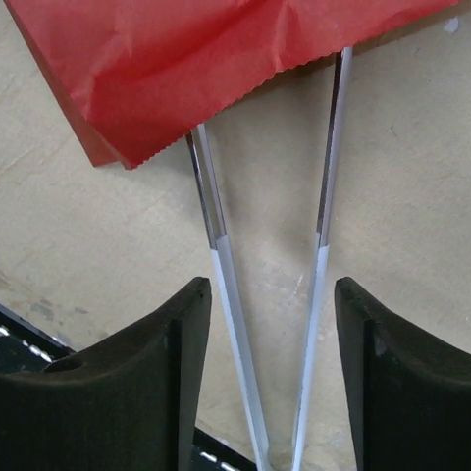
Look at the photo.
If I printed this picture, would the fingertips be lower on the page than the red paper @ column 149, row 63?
yes

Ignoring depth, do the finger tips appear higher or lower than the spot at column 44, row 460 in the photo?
higher

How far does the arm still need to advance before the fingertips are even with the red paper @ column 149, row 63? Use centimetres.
2.1 centimetres

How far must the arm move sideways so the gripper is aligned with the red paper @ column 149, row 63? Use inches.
1.2 inches left

